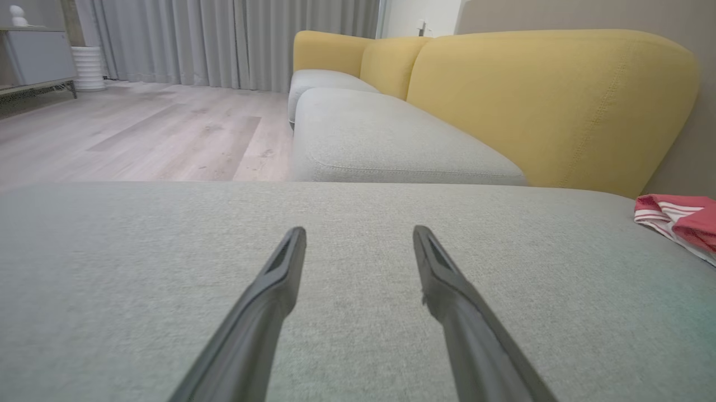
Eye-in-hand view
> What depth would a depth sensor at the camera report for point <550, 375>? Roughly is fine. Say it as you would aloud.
six inches
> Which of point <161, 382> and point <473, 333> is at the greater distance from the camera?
point <161, 382>
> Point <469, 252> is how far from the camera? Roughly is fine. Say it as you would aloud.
ten inches
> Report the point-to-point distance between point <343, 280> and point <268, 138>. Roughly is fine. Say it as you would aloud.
sixty-five inches
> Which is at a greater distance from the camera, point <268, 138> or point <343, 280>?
point <268, 138>
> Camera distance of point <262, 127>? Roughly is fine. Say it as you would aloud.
seventy-four inches
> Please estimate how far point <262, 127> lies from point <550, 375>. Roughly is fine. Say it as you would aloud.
seventy-nine inches
